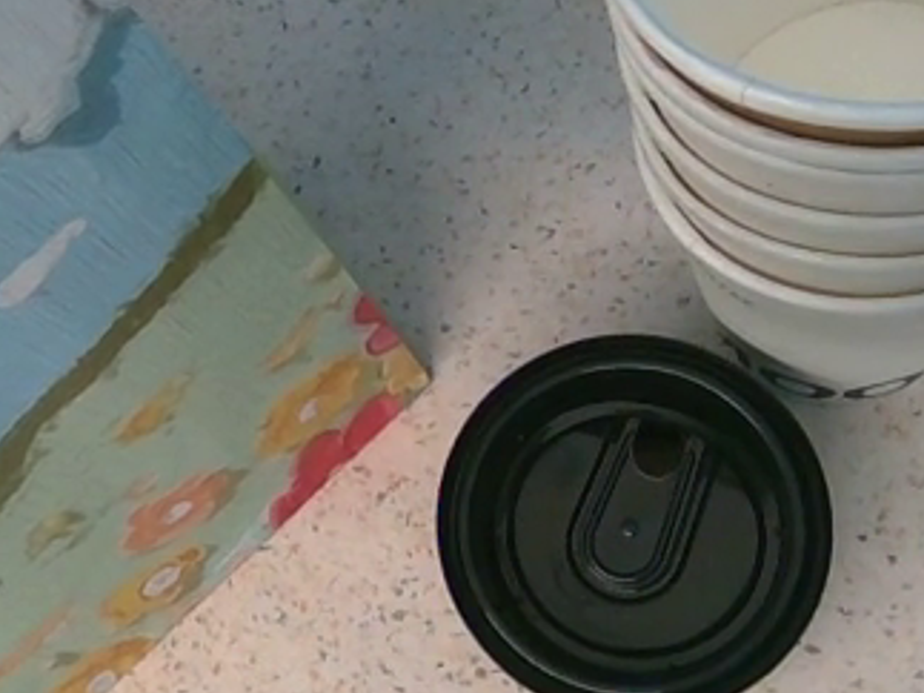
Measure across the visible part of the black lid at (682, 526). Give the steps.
Real size ≈ 8.8 cm
Edge pixels: (439, 526), (831, 526)
Size in pixels = 831 − 439 = 392 px
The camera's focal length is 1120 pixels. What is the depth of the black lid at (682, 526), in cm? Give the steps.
Distance from the camera = focal length × real size ÷ size in pixels = 1120 × 8.8 ÷ 392 = 25.1 cm
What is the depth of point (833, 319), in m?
0.22
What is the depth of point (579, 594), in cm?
27.7
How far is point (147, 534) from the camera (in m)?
0.30
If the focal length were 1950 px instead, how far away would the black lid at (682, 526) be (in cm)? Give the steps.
Distance from the camera = focal length × real size ÷ size in pixels = 1950 × 8.8 ÷ 392 = 43.8 cm
